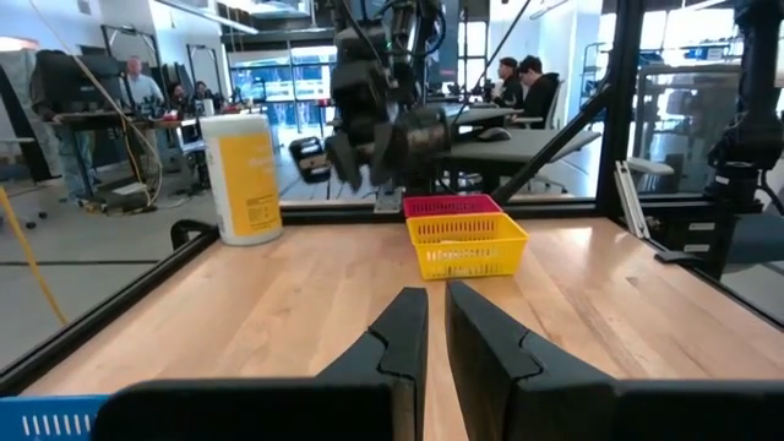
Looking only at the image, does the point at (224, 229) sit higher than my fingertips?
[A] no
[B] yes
[B] yes
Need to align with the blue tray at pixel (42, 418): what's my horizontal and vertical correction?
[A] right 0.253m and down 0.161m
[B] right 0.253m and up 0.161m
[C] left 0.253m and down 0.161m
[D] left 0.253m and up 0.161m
[C] left 0.253m and down 0.161m
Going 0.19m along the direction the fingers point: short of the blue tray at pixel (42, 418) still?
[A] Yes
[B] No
[B] No
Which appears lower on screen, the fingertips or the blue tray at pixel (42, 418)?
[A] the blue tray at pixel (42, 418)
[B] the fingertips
[A] the blue tray at pixel (42, 418)
